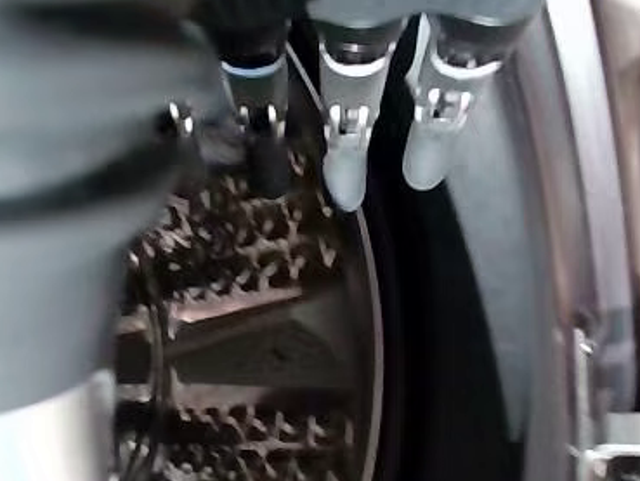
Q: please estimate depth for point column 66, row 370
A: That's 6.7 centimetres.
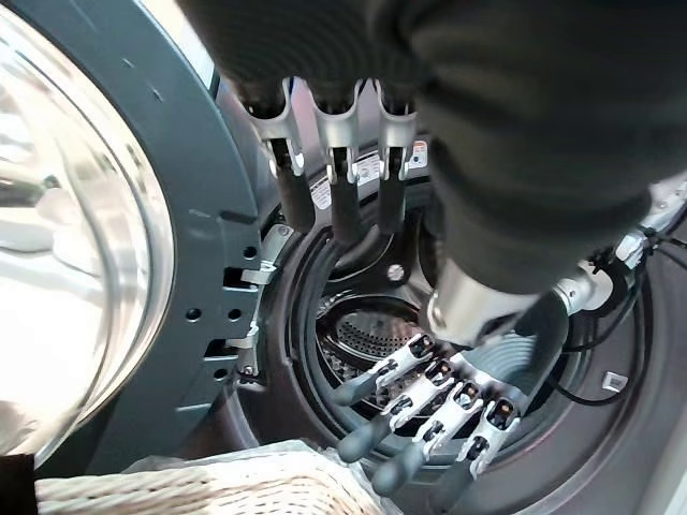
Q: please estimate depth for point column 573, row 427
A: That's 41.0 centimetres.
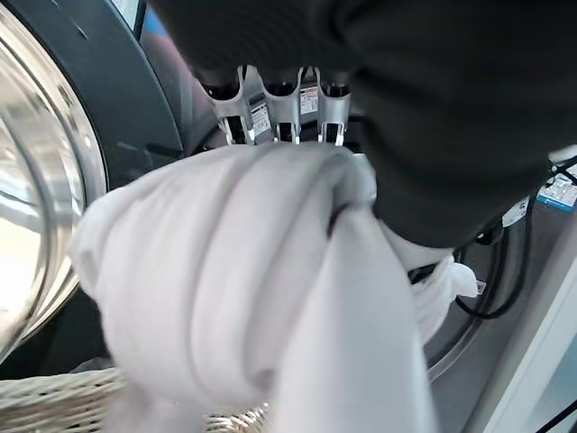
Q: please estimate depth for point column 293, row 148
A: That's 10.2 centimetres.
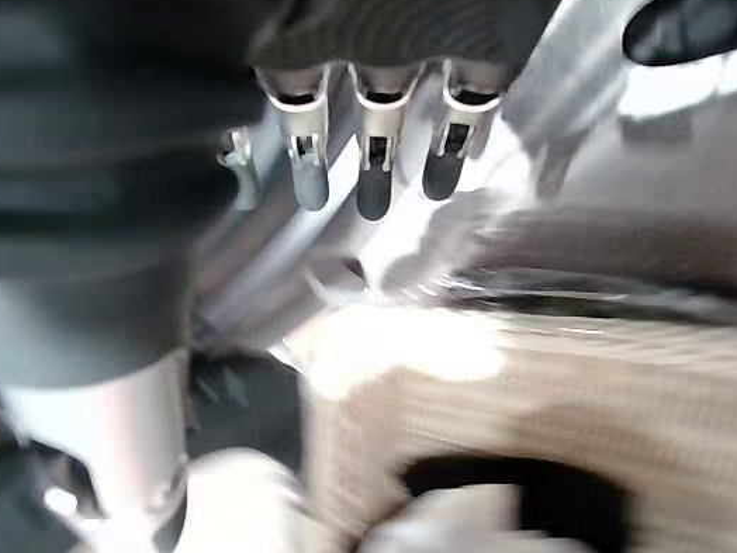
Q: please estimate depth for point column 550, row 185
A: That's 62.3 centimetres.
